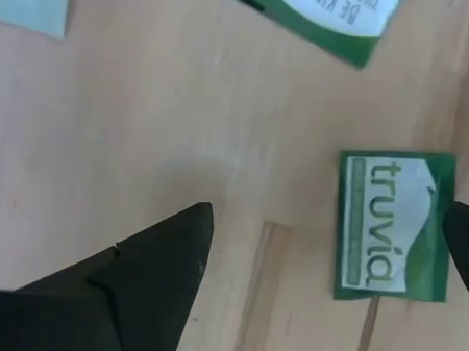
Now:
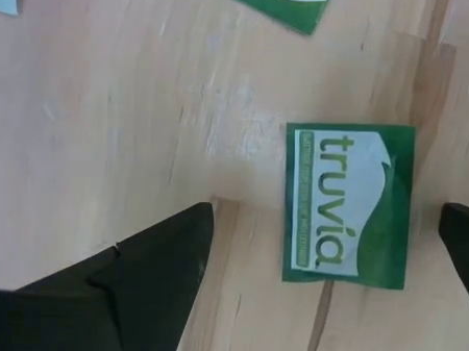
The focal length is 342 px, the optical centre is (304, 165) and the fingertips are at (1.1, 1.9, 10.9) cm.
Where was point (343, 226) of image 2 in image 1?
[391, 246]
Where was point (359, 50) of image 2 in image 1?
[405, 83]
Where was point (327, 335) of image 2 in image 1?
[373, 347]
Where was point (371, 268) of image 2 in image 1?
[416, 283]
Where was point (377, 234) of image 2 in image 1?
[422, 252]
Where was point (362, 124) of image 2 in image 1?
[408, 151]
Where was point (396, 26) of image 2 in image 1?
[440, 64]
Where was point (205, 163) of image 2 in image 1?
[259, 188]
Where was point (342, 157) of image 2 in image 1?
[391, 182]
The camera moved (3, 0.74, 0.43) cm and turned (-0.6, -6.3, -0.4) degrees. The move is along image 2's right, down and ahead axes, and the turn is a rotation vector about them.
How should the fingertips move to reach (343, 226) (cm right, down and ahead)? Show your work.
Match in image 1: (391, 246)
Lens distortion: small
Without the rotation = (391, 246) rotated by (0.6, 6.3, 0.4) degrees = (432, 246)
Shift in x = 432 − 343 = 89 px
Pixels from centre = 432 − 304 = 128 px
Depth = (focal length × move right − pixels from centre × move ahead) / shift = (342 × 3 − 128 × 0.43) / 89 = (1026 − 55.04) / 89 = 970.96 / 89 = 10.9 cm
Right of the camera = (x − centre x) × depth / focal length = (343 − 304) × 10.9 / 342 = 1.2 cm
Down from the camera = (y − centre y) × depth / focal length = (226 − 165) × 10.9 / 342 = 1.9 cm
Offset = (right, down, depth) − fingertips = (1.2, 1.9, 10.9) − (1.1, 1.9, 10.9) = (0.1, 0.0, 0.0) cm
Between the fingers? yes
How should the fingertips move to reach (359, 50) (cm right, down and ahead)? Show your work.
Match in image 1: (405, 83)
Lens distortion: small
Without the rotation = (405, 83) rotated by (0.6, 6.3, 0.4) degrees = (448, 77)
Shift in x = 448 − 359 = 89 px
Pixels from centre = 448 − 304 = 144 px
Depth = (focal length × move right − pixels from centre × move ahead) / shift = (342 × 3 − 144 × 0.43) / 89 = (1026 − 61.92) / 89 = 964.08 / 89 = 10.8 cm
Right of the camera = (x − centre x) × depth / focal length = (359 − 304) × 10.8 / 342 = 1.7 cm
Down from the camera = (y − centre y) × depth / focal length = (50 − 165) × 10.8 / 342 = -3.6 cm
Offset = (right, down, depth) − fingertips = (1.7, -3.6, 10.8) − (1.1, 1.9, 10.9) = (0.6, -5.5, -0.1) cm
Between the fingers? no
